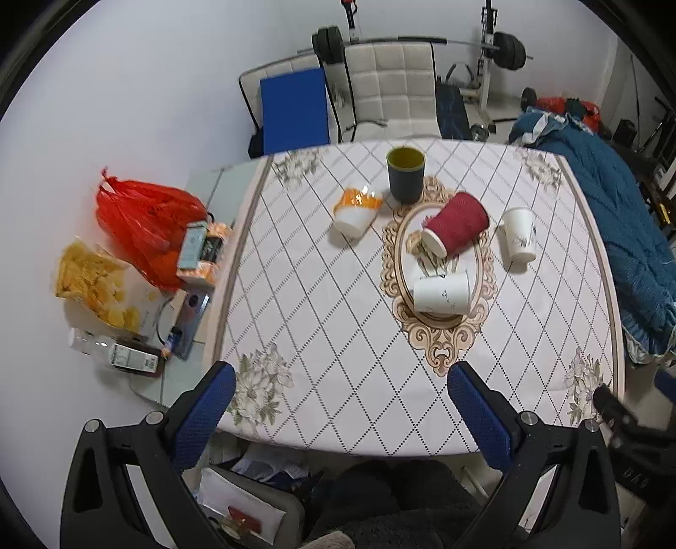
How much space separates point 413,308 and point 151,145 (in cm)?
83.1

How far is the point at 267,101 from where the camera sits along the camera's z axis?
35.98 inches

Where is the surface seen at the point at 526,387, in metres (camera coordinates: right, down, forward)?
(0.317, 0.170, 0.333)

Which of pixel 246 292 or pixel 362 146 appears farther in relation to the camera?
pixel 362 146

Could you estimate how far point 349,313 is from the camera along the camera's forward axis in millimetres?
448

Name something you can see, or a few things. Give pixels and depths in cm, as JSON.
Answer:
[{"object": "red bag", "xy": [144, 220], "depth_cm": 45.0}, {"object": "patterned table", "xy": [321, 338], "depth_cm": 44.2}, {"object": "white cup", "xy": [442, 292], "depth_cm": 36.7}, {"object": "orange-and-white cup", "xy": [356, 210], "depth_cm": 44.9}, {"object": "red cup", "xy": [456, 225], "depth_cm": 39.9}]

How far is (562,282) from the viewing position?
1.238ft

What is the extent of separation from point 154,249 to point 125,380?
1.206 ft

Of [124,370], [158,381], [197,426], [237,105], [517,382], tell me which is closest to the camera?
[197,426]

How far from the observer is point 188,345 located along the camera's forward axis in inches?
19.15

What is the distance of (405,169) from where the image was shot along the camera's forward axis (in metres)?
0.411

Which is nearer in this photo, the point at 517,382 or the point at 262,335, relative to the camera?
the point at 517,382

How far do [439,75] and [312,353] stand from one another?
7.832ft

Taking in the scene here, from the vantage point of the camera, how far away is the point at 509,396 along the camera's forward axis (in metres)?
0.336

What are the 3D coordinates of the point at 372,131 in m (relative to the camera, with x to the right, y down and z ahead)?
(0.156, -0.730, 1.060)

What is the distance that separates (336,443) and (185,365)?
361 millimetres

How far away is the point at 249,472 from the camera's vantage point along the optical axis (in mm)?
755

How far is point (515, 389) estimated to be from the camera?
337 millimetres
